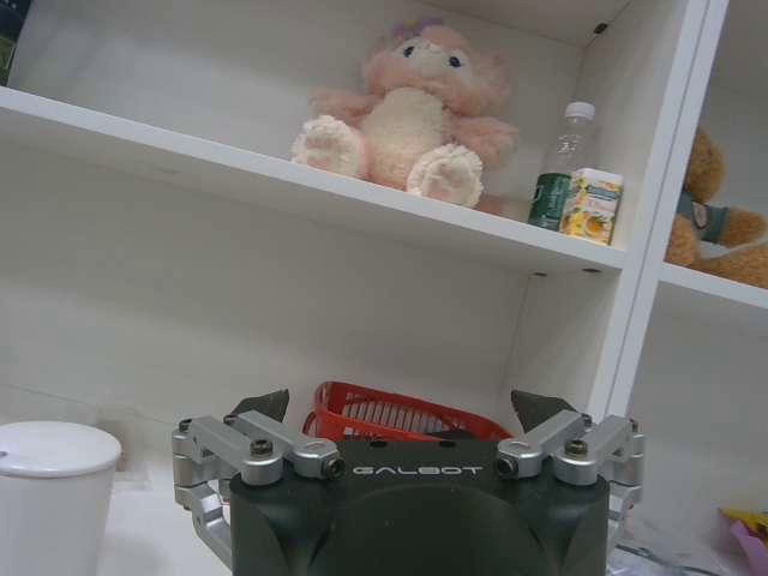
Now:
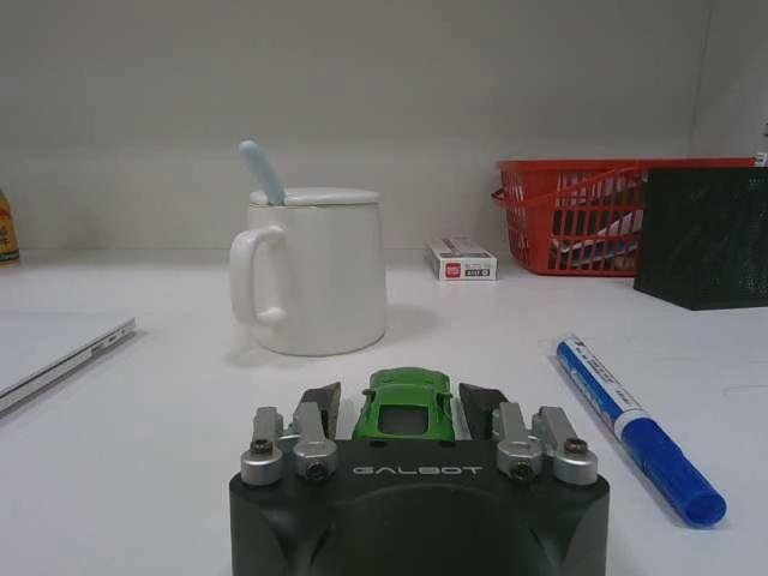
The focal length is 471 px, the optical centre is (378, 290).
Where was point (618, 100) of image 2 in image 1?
[443, 352]
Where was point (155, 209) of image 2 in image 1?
out of view
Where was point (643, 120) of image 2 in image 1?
[462, 374]
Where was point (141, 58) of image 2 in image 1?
[28, 202]
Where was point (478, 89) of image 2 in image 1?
[326, 312]
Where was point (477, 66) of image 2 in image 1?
[329, 293]
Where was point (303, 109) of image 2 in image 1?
[166, 287]
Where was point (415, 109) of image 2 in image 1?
[268, 315]
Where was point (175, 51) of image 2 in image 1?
[64, 206]
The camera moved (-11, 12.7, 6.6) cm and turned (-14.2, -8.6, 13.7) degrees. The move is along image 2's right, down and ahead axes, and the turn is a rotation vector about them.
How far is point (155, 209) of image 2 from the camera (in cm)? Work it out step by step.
In image 1: out of view, so can't triangulate
Depth ≈ 65.8 cm
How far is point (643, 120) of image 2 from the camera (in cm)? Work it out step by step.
In image 1: (462, 374)
Lens distortion: small
Without the rotation = (462, 374) rotated by (14.2, 8.6, -13.7) degrees = (540, 227)
Parallax in y = 227 − 120 = 107 px
Pixels from centre = 227 − 290 = -63 px
Depth = (focal length × move down − pixels from centre × move ahead) ÷ parallax = (471 × 12.7 − (-63) × 6.6) ÷ 107 = (5981.7 − (-415.8)) ÷ 107 = 6397.5 ÷ 107 = 59.8 cm
